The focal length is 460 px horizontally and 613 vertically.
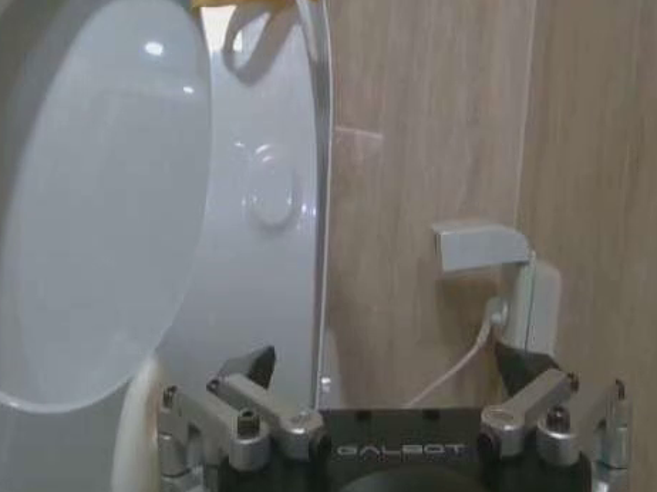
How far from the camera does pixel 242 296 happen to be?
0.32 meters

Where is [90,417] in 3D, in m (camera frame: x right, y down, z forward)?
(-0.169, 0.091, 0.347)

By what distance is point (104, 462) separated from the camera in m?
0.35

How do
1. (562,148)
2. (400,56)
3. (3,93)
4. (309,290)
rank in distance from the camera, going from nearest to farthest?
(309,290)
(3,93)
(562,148)
(400,56)

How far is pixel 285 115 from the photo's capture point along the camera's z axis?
13.47 inches

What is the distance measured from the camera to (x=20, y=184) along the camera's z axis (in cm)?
41.5

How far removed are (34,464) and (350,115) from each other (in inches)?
18.77

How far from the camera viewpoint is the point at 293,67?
353 mm

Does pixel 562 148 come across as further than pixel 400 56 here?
No

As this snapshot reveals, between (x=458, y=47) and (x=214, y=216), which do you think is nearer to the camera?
(x=214, y=216)

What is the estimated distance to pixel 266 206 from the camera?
0.33 meters

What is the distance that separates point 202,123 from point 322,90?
118mm

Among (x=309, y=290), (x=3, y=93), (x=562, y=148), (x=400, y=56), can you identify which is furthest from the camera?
(x=400, y=56)

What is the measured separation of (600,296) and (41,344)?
1.771 ft

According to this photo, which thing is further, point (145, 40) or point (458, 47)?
point (458, 47)

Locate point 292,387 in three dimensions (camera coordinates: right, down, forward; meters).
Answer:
(-0.024, 0.073, 0.322)

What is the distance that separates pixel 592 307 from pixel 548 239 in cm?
12.7

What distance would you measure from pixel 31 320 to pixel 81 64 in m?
0.17

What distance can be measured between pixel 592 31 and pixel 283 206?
44.8 centimetres

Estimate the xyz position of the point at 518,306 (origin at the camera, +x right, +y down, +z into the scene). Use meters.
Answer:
(0.253, 0.061, 0.593)

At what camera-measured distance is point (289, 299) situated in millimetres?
319

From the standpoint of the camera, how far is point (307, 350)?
317mm

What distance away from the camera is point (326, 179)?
334 millimetres
